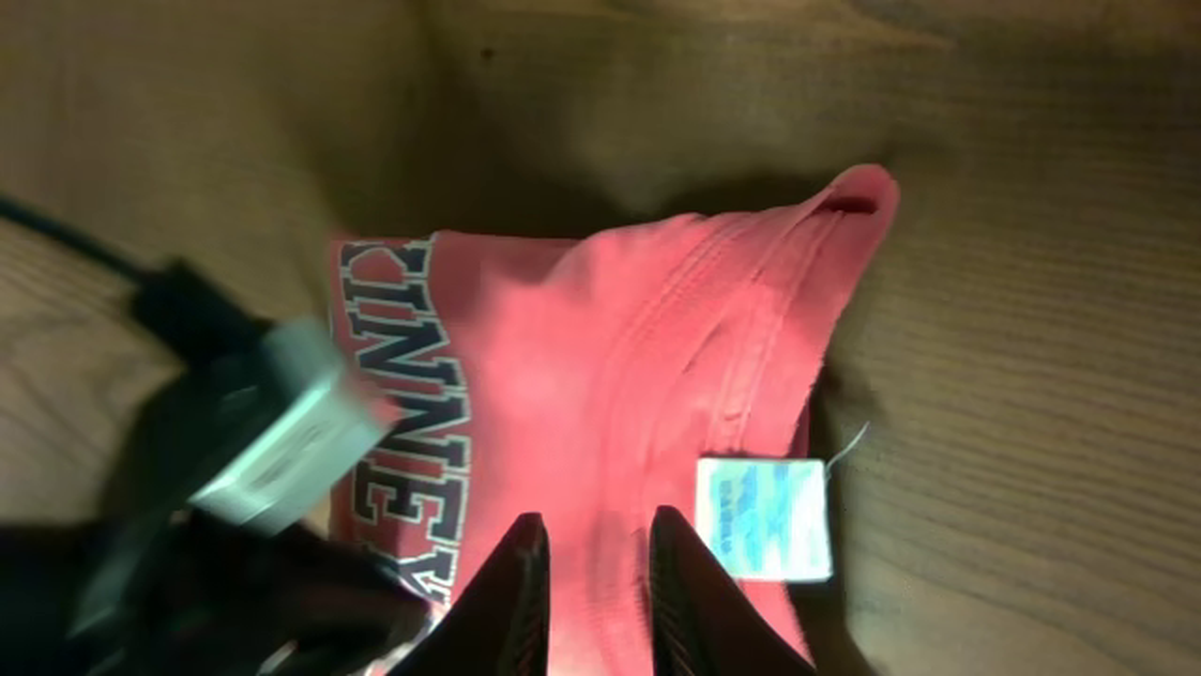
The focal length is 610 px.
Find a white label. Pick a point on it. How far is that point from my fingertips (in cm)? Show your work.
Where the fingertips would meet: at (593, 559), depth ~ 9.5 cm
White label: at (760, 496), depth ~ 16.2 cm
Ahead = object depth - fingertip depth = 16.2 - 9.5 = 6.7 cm
Right of the fingertips ~ 4.5 cm
Down from the fingertips ~ 0.8 cm
Distance = sqrt(ahead**2 + right**2 + down**2) = sqrt(6.7**2 + 4.5**2 + 0.8**2) = 8.1 cm
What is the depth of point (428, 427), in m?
0.20
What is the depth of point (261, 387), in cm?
14.3
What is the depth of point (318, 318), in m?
0.28
